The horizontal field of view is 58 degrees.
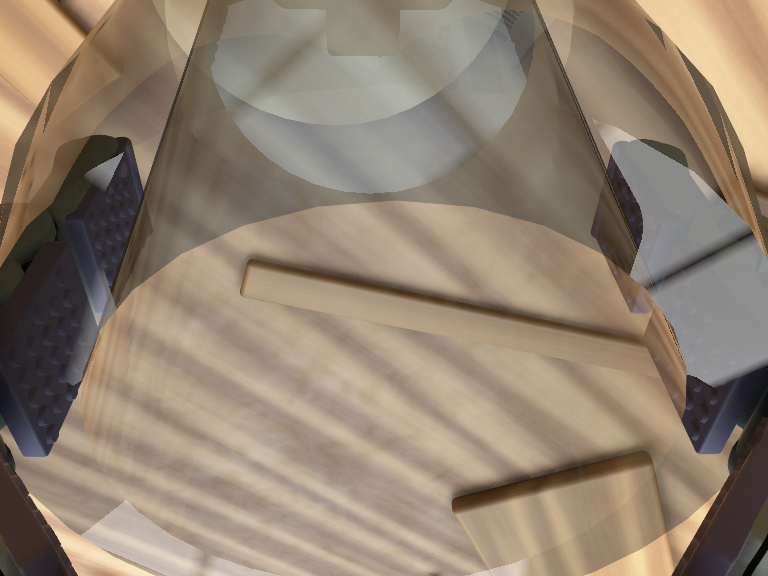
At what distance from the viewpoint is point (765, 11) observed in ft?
1.141

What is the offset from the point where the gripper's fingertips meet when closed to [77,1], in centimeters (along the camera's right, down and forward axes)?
(-14.3, -11.8, 18.8)

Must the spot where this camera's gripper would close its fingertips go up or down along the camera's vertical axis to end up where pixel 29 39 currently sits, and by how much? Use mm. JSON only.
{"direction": "up", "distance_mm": 101}

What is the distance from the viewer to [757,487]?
0.076m

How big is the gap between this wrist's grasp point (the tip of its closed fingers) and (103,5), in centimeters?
25.9

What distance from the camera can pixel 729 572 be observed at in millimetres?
74

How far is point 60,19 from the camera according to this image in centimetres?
32.4

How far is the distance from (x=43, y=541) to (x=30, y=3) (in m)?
0.321

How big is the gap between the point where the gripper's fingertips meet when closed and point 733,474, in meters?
0.083

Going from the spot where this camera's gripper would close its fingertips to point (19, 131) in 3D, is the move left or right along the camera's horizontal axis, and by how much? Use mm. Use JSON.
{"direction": "left", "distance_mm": 193}

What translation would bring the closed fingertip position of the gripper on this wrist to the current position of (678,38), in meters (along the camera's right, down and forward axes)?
(0.153, -0.111, 0.216)

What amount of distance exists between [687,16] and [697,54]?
0.023m

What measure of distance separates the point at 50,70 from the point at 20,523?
324 mm

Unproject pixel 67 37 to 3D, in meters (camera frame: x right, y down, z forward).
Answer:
(-0.151, -0.120, 0.330)

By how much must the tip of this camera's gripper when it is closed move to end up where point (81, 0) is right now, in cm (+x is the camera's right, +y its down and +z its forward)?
(-14.1, -11.8, 18.7)

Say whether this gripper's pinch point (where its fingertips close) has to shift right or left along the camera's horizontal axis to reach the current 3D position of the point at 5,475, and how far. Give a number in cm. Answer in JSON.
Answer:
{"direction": "left", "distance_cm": 4.0}

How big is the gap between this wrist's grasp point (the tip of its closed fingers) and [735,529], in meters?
0.088

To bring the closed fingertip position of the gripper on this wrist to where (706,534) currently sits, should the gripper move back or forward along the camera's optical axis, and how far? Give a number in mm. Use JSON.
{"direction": "back", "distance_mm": 67}

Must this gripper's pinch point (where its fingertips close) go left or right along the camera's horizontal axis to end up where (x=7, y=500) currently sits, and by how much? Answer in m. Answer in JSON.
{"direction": "left", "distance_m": 0.038}

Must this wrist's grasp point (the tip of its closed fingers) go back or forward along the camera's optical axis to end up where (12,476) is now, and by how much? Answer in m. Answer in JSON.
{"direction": "back", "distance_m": 0.061}
